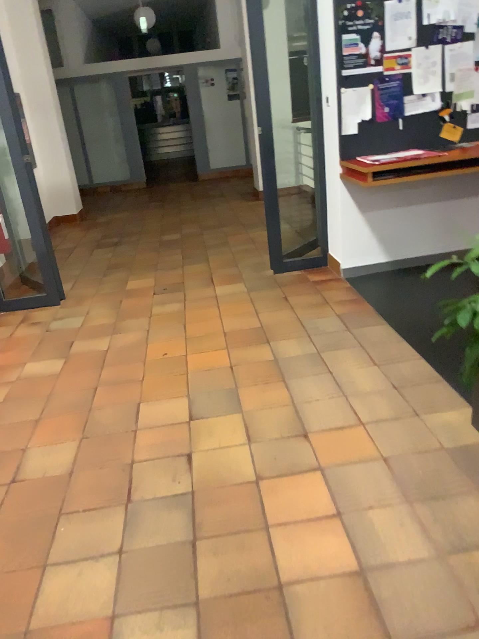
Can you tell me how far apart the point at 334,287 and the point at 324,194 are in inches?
31.4

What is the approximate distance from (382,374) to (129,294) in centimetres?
232

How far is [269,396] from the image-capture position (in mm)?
2621

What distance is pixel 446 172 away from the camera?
11.8ft

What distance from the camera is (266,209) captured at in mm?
4219

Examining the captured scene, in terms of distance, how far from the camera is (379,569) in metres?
1.61

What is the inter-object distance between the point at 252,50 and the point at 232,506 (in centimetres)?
347

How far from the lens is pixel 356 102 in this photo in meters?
3.70

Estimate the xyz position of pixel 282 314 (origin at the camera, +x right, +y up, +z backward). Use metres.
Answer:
(0.30, -0.01, -3.60)

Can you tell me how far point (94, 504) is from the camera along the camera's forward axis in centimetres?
201

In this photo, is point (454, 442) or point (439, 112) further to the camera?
point (439, 112)

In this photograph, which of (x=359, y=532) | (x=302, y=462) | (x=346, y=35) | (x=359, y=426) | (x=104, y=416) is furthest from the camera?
(x=346, y=35)

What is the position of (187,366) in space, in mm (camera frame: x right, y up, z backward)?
(-292, -310, -3012)

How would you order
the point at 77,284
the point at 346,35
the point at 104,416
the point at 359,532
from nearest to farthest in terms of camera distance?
the point at 359,532 < the point at 104,416 < the point at 346,35 < the point at 77,284

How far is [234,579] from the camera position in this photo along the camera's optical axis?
163 centimetres

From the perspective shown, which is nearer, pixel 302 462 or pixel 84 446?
pixel 302 462

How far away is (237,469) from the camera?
2123 millimetres

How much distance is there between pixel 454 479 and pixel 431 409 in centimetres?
46

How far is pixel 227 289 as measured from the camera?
13.7 ft

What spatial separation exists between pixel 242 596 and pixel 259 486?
0.48 metres

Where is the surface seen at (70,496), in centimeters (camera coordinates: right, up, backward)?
(-66, -72, -207)

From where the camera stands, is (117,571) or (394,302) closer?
(117,571)

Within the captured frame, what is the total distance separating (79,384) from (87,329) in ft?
2.73
